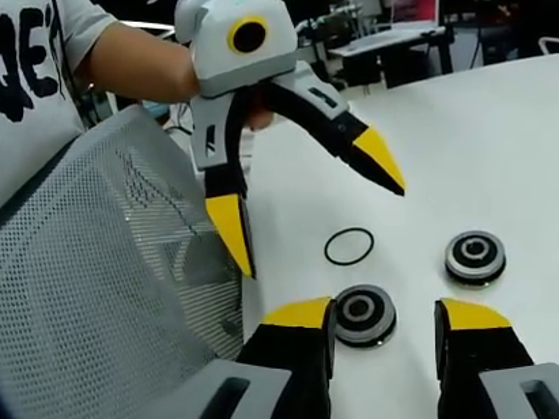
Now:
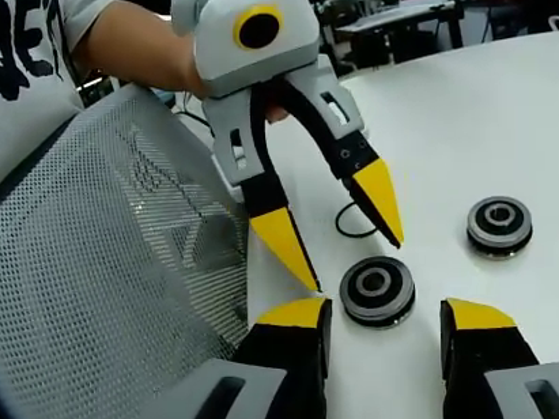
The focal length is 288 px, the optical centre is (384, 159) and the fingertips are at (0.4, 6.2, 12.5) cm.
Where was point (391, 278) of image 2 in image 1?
[374, 304]
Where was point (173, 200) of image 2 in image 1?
[165, 216]
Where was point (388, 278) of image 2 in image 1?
[371, 304]
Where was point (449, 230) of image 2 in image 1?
[428, 261]
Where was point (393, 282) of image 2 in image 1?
[376, 308]
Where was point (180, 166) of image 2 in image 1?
[172, 184]
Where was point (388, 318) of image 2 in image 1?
[372, 340]
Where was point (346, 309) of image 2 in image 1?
[334, 331]
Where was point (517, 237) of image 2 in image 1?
[491, 269]
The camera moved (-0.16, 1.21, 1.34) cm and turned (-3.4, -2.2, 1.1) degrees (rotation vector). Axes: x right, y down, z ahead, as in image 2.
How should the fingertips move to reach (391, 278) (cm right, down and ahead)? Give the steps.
Same point in image 1: (374, 304)
Lens distortion: too large to triangulate
Estimated depth ≈ 14.7 cm
Right of the camera ≈ 0.3 cm
Down from the camera ≈ 6.5 cm
From the fingertips = (right, down, depth) - fingertips = (0.3, 6.5, 14.7) - (0.4, 6.2, 12.5) = (-0.1, 0.3, 2.2) cm
Between the fingers? no
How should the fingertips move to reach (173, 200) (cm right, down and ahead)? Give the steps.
Same point in image 1: (165, 216)
Lens distortion: too large to triangulate
Estimated depth ≈ 19.8 cm
Right of the camera ≈ -18.2 cm
Down from the camera ≈ 3.6 cm
From the fingertips = (right, down, depth) - fingertips = (-18.2, 3.6, 19.8) - (0.4, 6.2, 12.5) = (-18.6, -2.6, 7.3) cm
Between the fingers? no
